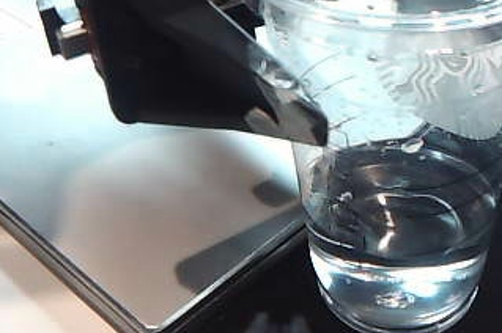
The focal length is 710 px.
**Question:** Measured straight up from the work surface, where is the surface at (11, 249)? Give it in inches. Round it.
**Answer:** 0

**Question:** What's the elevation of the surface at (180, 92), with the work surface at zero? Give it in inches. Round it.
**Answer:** 4

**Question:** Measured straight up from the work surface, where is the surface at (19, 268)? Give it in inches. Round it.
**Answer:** 0

